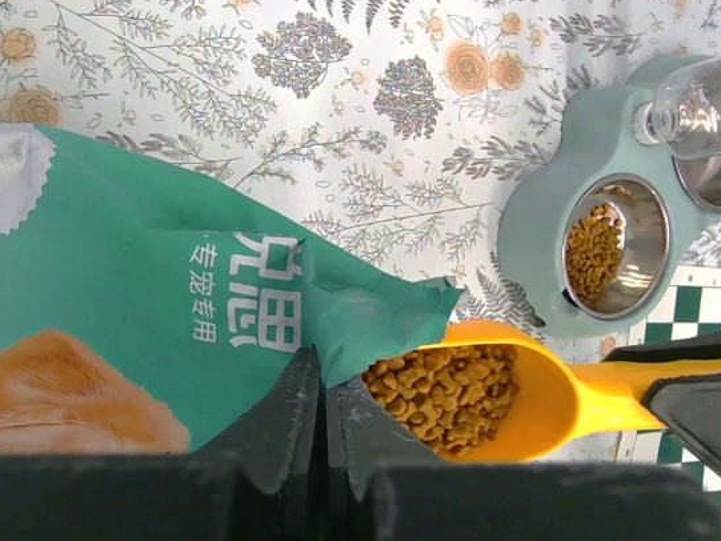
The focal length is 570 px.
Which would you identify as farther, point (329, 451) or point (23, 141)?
point (23, 141)

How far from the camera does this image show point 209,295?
15.3cm

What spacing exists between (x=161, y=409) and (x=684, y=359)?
21.0 centimetres

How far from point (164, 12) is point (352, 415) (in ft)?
1.17

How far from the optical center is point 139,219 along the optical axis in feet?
0.54

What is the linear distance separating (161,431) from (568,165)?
0.42 metres

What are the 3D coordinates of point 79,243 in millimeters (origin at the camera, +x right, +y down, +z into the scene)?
(-84, -8, 167)

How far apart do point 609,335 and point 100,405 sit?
1.638 feet

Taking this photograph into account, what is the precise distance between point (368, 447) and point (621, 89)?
19.23 inches

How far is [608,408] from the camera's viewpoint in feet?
0.71

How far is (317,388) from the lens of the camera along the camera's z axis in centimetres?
11.1

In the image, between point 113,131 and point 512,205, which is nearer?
point 113,131

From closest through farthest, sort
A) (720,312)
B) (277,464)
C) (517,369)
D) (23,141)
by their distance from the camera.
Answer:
(277,464)
(23,141)
(517,369)
(720,312)

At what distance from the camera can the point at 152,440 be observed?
16.1cm

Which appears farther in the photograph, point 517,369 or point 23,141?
point 517,369

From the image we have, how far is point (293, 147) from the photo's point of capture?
41.2 cm

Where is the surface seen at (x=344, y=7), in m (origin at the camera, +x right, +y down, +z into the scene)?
(-0.012, -0.191, 0.421)

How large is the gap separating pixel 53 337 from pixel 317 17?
322 mm

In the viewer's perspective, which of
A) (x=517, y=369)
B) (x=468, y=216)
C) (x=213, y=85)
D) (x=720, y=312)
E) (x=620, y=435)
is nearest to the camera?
(x=517, y=369)

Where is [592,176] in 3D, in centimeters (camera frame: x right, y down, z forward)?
(18.2, -7.3, 46.1)

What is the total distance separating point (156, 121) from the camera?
0.37 m

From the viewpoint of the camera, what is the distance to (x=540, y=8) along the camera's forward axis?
49.4 cm

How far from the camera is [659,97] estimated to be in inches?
17.62
